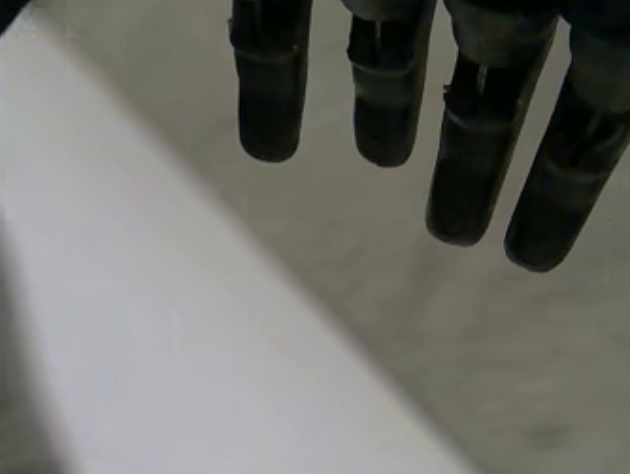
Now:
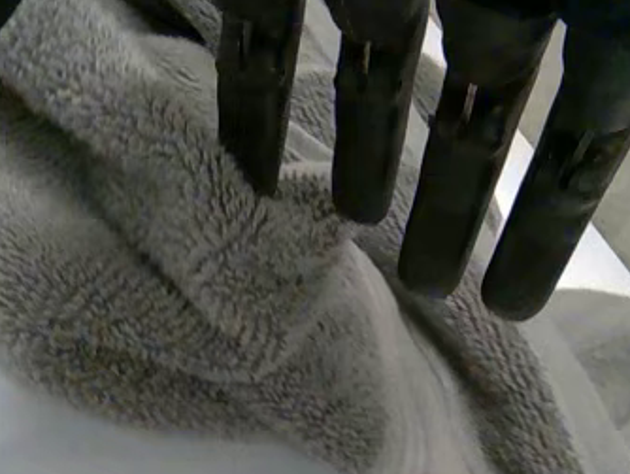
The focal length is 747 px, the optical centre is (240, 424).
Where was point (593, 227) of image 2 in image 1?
[358, 353]
